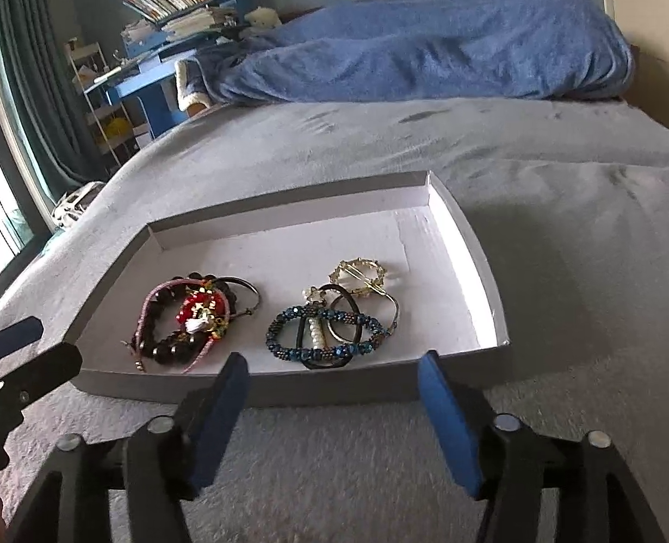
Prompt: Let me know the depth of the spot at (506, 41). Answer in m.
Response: About 0.646 m

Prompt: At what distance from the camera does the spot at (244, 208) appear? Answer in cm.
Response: About 30.4 cm

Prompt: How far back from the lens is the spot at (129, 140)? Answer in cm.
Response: About 181.9 cm

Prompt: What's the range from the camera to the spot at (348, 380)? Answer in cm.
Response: About 14.5 cm

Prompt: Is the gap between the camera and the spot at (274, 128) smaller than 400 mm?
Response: No

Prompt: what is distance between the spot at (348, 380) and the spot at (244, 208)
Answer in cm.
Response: About 21.3 cm

